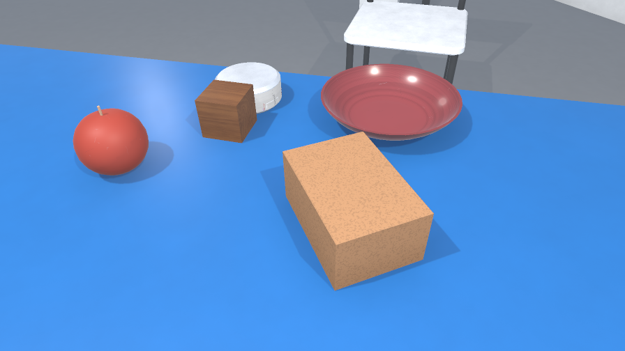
- Report the point-to-point distance between the box at 355,208 and the cube at 227,111. Measure in mm. No need to be exact.
- 214 mm
- In three-dimensional space, how far apart are the bowl at 391,101 and pixel 348,140 in mm? No need to be exact.
- 182 mm
- 150 mm — is the box at 355,208 closer than that to the camera?
- nope
